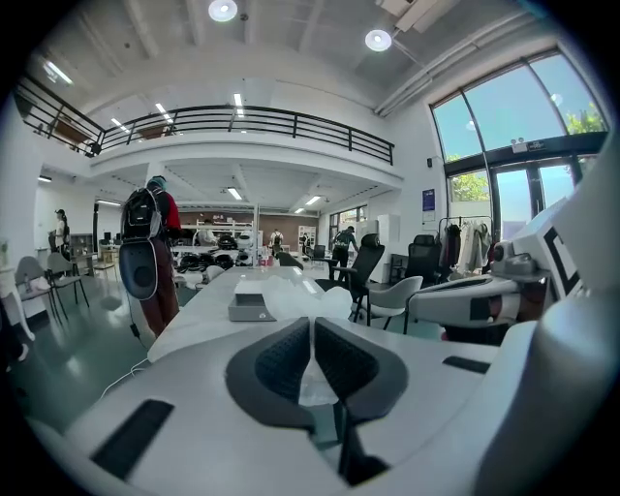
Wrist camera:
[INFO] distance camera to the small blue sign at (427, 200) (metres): 2.50
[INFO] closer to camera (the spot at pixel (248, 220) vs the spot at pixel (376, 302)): spot at pixel (376, 302)
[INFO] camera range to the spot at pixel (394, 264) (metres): 3.29
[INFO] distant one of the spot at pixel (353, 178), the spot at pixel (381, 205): spot at pixel (381, 205)
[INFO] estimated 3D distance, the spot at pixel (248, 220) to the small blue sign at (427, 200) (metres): 5.16
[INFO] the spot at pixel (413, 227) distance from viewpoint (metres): 2.88
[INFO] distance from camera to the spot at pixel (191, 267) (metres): 2.17
